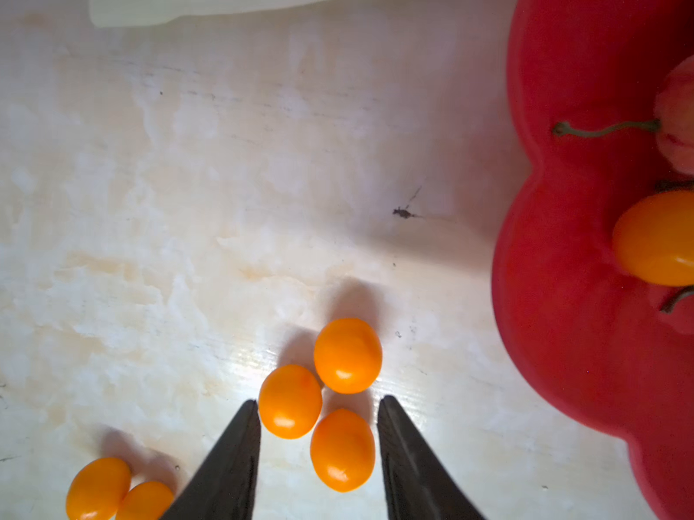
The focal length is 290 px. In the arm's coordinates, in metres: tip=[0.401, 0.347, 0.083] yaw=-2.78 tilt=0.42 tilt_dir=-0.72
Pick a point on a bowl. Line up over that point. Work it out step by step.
Bowl: at (567, 360)
Where the gripper would land: (334, 358)
Error right in the picture ~ 0.085 m
Error up in the picture ~ 0.012 m
Picture right, in the arm's axes = (cos(yaw), sin(yaw)) = (cos(-2.78), sin(-2.78)) = (-0.935, -0.354)
Picture up, in the arm's axes = (-sin(yaw), cos(yaw)) = (0.354, -0.935)
Move = error right * picture right + error up * picture up = 0.085 * (-0.935, -0.354) + 0.012 * (0.354, -0.935) = (-0.075, -0.041) m
New position = tip + move = (0.401, 0.347) + (-0.075, -0.041) = (0.326, 0.306) m
Distance to move = sqrt((-0.075)**2 + (-0.041)**2) = 0.085 m
Lined up before the move (within 0.02 m)? 0.085 >= 0.02, so no
